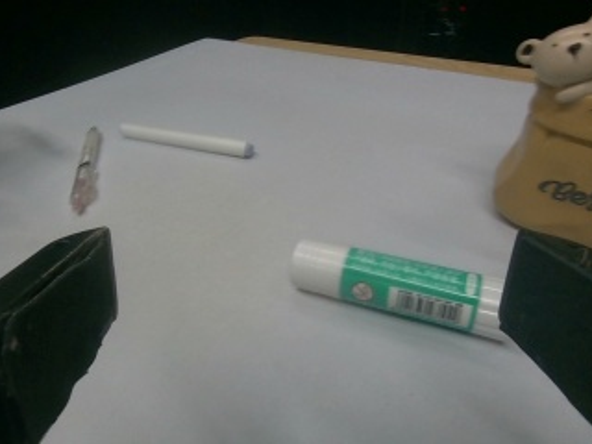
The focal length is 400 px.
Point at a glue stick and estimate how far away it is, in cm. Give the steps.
Pixel: (398, 285)
Edges: (392, 312), (405, 258)
Size in pixels = sqrt((405 - 392)^2 + (312 - 258)^2) = 56 px
Real size ≈ 2.4 cm
Distance = focal length * real size / size in pixels = 400 * 2.4 / 56 = 17.1 cm
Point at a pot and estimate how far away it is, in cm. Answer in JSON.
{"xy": [585, 185], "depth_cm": 18.2}
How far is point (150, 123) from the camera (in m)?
0.411
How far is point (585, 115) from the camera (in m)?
0.170
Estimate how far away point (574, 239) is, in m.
0.198
